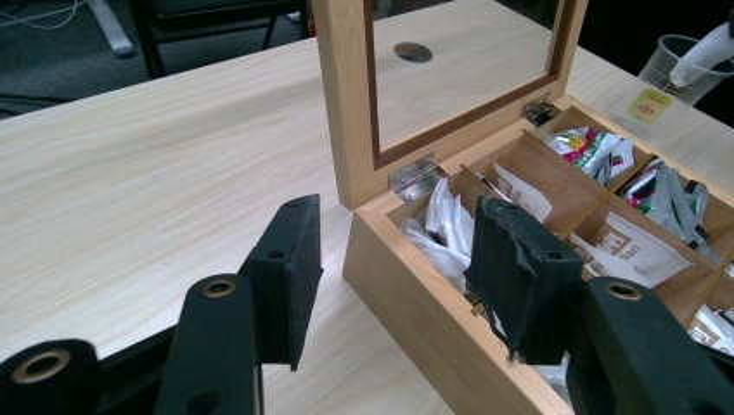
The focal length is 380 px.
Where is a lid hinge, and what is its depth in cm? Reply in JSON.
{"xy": [414, 180], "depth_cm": 22.5}
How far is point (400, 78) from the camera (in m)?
0.20
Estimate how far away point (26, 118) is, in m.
0.31
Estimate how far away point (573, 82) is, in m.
0.48
